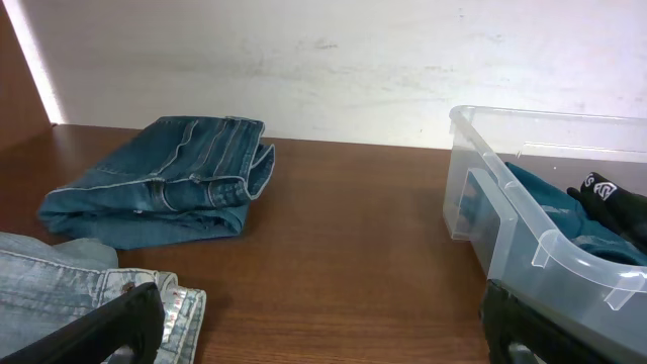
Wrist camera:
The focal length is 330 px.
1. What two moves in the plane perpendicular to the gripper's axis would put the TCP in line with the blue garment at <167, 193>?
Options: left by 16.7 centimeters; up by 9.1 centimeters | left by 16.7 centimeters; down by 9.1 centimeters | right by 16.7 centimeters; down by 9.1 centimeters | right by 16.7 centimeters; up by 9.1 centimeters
left by 16.7 centimeters; down by 9.1 centimeters
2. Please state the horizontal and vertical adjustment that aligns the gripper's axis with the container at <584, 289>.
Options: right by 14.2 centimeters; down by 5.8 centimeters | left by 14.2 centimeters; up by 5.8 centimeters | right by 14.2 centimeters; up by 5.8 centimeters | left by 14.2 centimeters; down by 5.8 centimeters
right by 14.2 centimeters; down by 5.8 centimeters
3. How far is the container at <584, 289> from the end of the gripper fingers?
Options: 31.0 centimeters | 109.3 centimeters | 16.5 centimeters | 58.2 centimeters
16.5 centimeters
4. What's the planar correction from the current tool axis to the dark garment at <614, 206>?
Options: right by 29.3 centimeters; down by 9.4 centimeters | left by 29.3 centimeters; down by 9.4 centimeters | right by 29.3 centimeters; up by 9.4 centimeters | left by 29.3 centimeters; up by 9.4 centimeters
right by 29.3 centimeters; down by 9.4 centimeters
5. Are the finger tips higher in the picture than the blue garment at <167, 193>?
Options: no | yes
no
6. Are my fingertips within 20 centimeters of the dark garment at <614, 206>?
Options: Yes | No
No
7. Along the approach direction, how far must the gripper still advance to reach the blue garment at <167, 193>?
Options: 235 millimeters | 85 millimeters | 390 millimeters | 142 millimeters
235 millimeters
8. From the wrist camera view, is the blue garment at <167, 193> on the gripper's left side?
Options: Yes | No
Yes
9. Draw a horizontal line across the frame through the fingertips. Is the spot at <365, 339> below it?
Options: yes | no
yes
